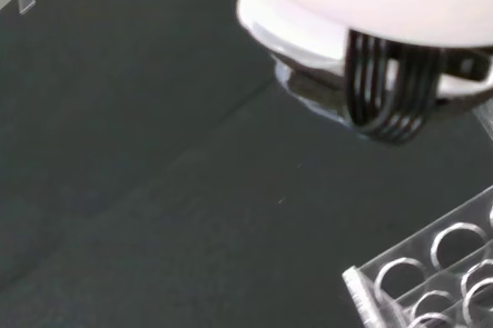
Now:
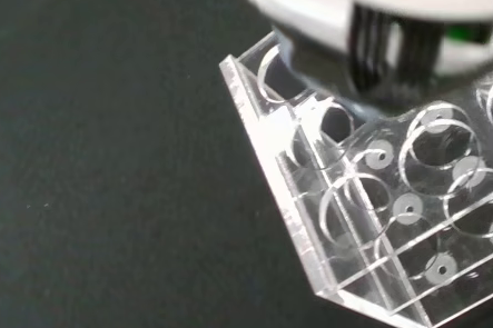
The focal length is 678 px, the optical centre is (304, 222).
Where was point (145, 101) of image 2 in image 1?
[246, 276]
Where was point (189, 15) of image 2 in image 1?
[286, 205]
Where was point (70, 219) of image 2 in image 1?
out of view
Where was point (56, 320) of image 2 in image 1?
out of view
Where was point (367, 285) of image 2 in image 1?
out of view
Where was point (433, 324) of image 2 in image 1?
out of view
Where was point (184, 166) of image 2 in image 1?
out of view
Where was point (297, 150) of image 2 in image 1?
out of view
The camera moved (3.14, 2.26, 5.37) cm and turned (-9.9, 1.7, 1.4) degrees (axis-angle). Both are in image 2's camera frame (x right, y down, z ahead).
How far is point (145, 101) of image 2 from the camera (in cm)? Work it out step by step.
Same point in image 1: (246, 276)
Lens distortion: small
Without the rotation = (246, 276) rotated by (9.9, -1.7, -1.4) degrees = (225, 160)
Shift in x = 225 - 145 = 80 px
Pixels from centre = 225 - 304 = -79 px
Depth = (focal length * move right - pixels from centre * move ahead) / shift = (678 * 3.14 - (-79) * 5.37) / 80 = (2128.92 - (-424.23)) / 80 = 2553.15 / 80 = 31.9 cm
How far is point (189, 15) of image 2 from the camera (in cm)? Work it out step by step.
Same point in image 1: (286, 205)
Lens distortion: small
Without the rotation = (286, 205) rotated by (9.9, -1.7, -1.4) degrees = (263, 87)
Shift in x = 263 - 189 = 74 px
Pixels from centre = 263 - 304 = -41 px
Depth = (focal length * move right - pixels from centre * move ahead) / shift = (678 * 3.14 - (-41) * 5.37) / 74 = (2128.92 - (-220.17)) / 74 = 2349.09 / 74 = 31.7 cm
